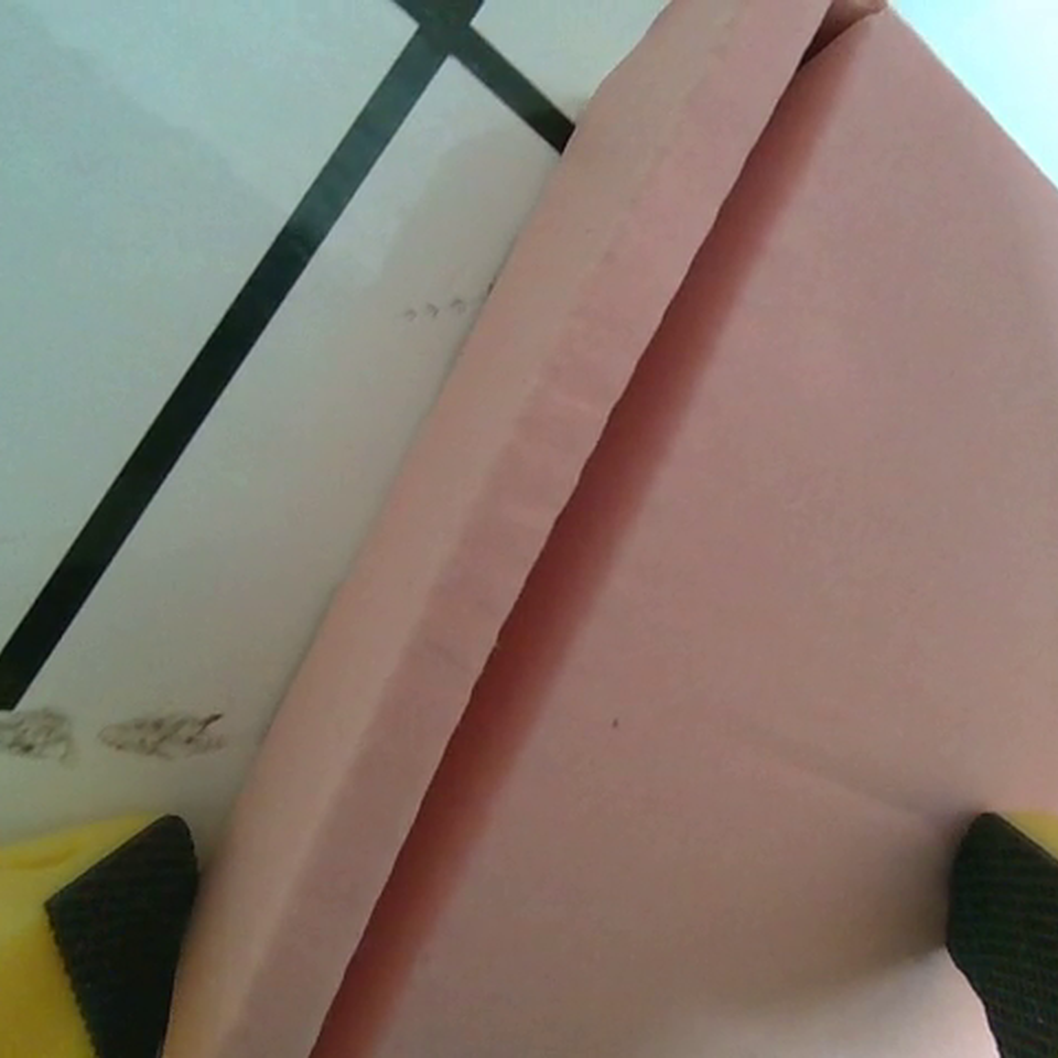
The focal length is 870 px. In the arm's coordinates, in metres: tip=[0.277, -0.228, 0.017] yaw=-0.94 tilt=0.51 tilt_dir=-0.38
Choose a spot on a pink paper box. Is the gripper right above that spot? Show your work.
Pink paper box: at (902, 556)
Spot straight below the gripper: (575, 851)
Offset right in the image ≈ 0.029 m
Offset up in the image ≈ 0.033 m
Image right, in the arm's axes = (cos(yaw), sin(yaw)) = (cos(-0.94), sin(-0.94)) = (0.590, -0.808)
Image up, in the arm's axes = (-sin(yaw), cos(yaw)) = (0.808, 0.590)
Move = offset right · image right + offset up · image up = 0.029 · (0.590, -0.808) + 0.033 · (0.808, 0.590) = (0.044, -0.004) m
Goal = tip + move = (0.277, -0.228) + (0.044, -0.004) = (0.321, -0.232) m
Distance to move = √(0.044² + (-0.004)²) = 0.044 m
Lined up (within 0.02 m)? 0.044 ≥ 0.02, so no
